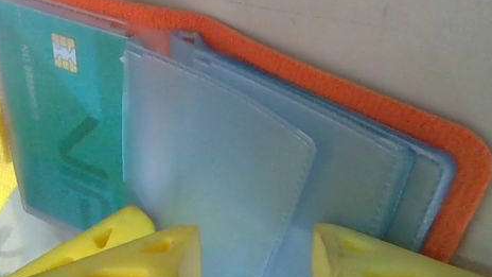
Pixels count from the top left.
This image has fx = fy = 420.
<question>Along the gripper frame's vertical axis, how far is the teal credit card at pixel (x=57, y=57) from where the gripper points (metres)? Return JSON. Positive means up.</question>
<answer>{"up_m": 0.030}</answer>
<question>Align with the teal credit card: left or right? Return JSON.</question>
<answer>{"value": "left"}</answer>
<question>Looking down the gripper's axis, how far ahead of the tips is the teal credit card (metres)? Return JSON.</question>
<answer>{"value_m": 0.038}</answer>
